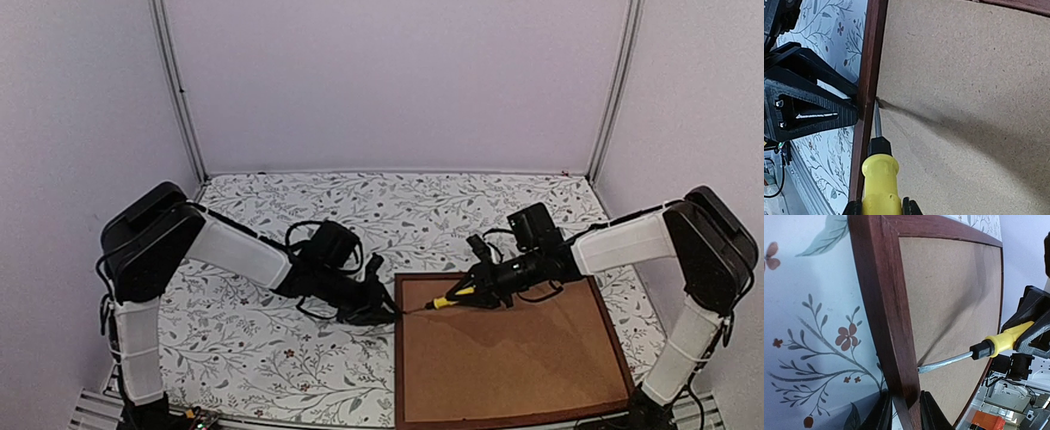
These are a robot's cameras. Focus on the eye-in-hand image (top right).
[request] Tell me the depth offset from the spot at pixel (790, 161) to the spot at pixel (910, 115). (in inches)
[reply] -13.9 in.
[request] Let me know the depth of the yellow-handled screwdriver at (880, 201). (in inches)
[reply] 3.5 in.
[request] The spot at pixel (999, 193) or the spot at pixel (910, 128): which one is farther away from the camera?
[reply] The spot at pixel (910, 128).
